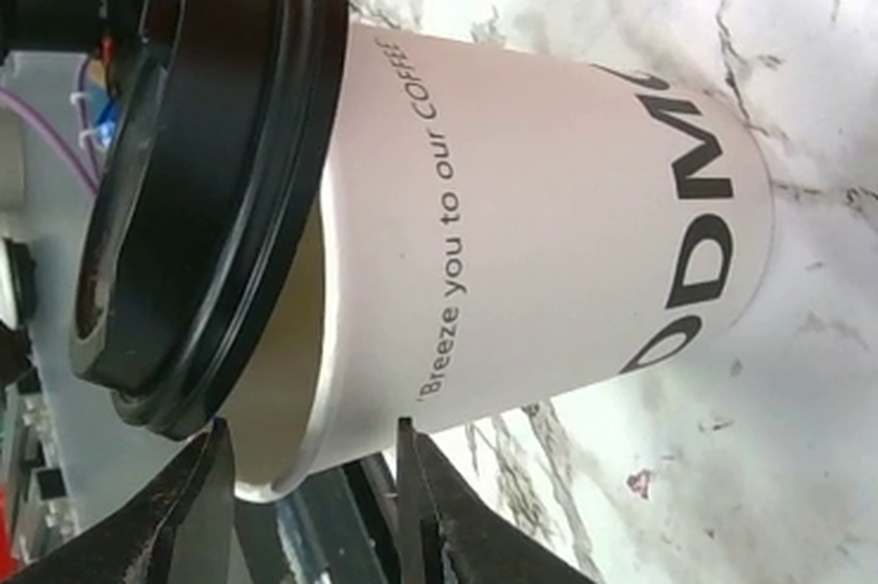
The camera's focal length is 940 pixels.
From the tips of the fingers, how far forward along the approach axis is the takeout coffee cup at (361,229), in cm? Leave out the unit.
1.6
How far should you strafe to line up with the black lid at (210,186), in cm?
left 1.4
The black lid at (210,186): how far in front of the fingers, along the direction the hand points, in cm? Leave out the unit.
2.1
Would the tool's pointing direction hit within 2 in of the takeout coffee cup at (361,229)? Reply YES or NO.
YES.
